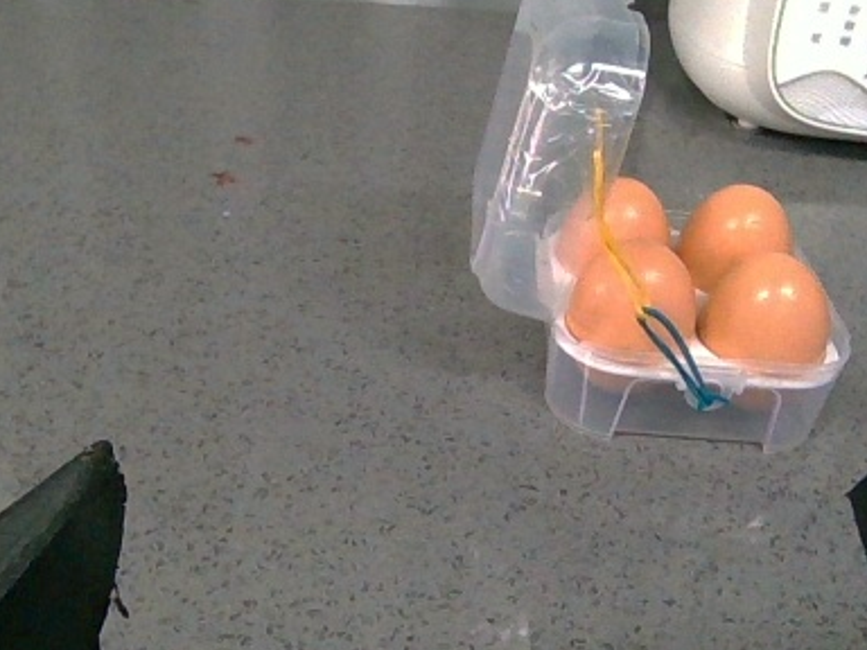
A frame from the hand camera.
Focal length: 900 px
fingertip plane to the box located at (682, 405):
16 cm
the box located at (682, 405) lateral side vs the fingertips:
Right
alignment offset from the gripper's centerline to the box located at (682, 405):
Right 8 cm; down 11 cm
